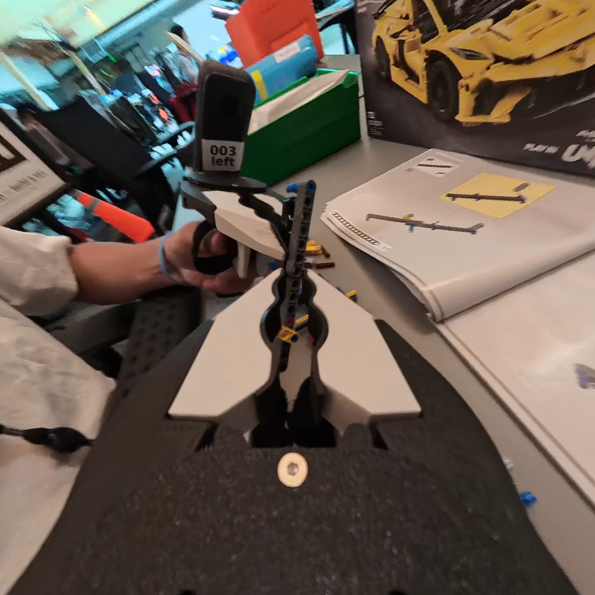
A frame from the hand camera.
What's the distance from my viewpoint to pixel 256,144 in cm? Leave out the unit. -> 44.5
Let me know whether pixel 569,38 is farther from the camera than 13 centimeters. Write 1 for yes and 0 for no. -> 1
Quick one: depth of pixel 565,451 in cm? Leave out the unit. -> 14.2
distance from camera to pixel 108,516 in cm? Leave out the unit. -> 4.3
Could you work out the distance between pixel 569,38 and pixel 145,175 in cm? Leave out the unit. -> 129.5
please estimate depth for pixel 30,546
(in cm) Leave out the unit. -> 21.0
